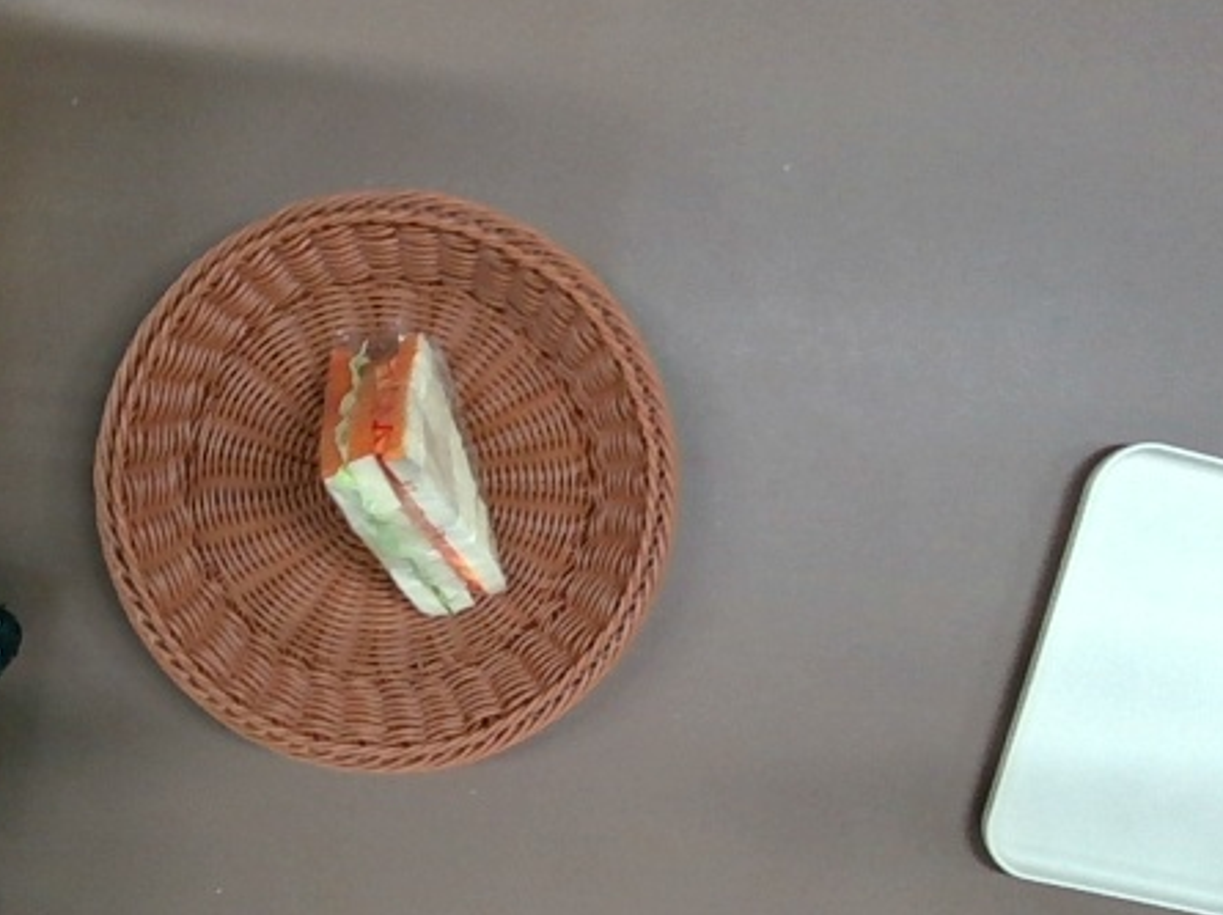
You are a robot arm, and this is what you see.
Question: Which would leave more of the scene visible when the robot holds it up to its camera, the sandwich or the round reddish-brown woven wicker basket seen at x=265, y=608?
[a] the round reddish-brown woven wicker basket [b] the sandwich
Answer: [b]

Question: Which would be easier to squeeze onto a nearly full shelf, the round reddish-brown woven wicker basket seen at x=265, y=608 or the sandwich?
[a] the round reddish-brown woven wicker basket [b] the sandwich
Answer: [b]

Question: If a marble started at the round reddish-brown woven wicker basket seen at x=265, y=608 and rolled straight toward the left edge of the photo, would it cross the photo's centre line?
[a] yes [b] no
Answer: [b]

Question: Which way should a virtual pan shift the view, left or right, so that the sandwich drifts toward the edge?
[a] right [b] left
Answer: [a]

